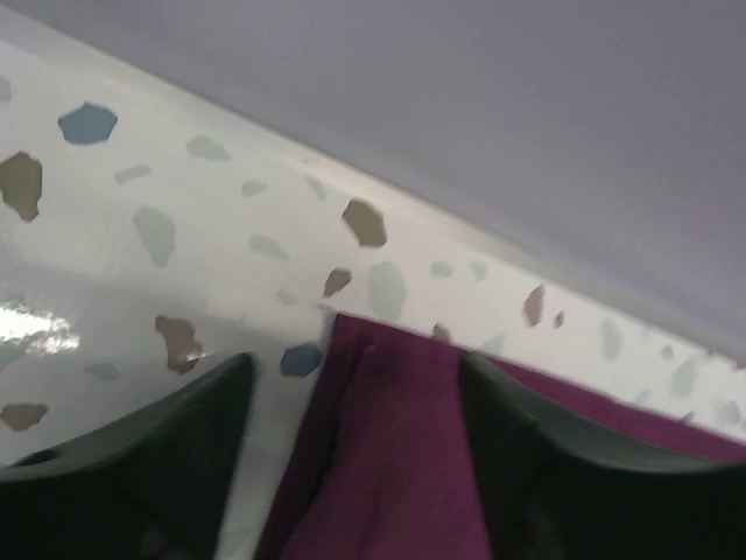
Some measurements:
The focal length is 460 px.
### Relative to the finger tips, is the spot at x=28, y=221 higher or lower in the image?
higher

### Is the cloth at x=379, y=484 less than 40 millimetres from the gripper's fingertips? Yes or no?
no

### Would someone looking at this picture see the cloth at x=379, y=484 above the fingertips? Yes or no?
no

